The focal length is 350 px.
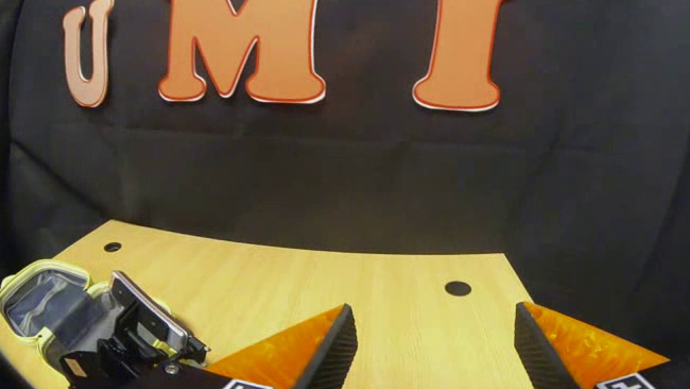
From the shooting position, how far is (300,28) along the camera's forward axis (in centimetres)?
53.5

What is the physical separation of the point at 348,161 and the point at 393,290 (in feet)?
0.999

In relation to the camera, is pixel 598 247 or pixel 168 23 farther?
pixel 598 247

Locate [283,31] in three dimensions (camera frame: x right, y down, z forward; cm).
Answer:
(-12.4, -31.8, 54.1)

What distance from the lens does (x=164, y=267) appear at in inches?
28.36

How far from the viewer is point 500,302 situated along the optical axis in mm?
592

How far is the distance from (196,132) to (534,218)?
773 millimetres

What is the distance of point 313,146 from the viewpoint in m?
0.658

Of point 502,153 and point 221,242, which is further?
point 221,242

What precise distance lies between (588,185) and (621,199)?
89mm

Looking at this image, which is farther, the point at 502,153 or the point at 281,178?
the point at 281,178

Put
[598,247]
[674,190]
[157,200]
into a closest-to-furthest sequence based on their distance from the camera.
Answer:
1. [674,190]
2. [598,247]
3. [157,200]

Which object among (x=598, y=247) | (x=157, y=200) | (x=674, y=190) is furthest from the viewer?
(x=157, y=200)

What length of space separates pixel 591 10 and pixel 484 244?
2.076ft

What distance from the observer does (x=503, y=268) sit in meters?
0.699

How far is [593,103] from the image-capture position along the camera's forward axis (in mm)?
527

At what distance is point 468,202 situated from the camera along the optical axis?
68.7 centimetres

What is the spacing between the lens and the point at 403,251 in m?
0.777

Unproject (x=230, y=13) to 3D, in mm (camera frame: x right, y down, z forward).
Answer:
(-234, -362, 529)

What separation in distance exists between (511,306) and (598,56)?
0.589 m

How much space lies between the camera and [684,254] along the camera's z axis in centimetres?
42.4

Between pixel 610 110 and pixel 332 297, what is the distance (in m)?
0.715

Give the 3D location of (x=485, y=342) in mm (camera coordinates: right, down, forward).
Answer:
(218, 292, 494)
